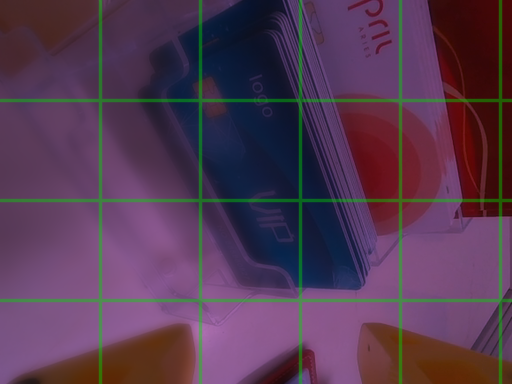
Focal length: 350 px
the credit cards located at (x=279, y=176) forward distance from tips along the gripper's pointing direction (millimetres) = 33
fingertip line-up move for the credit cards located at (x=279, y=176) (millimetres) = 1 to the right and 35 up
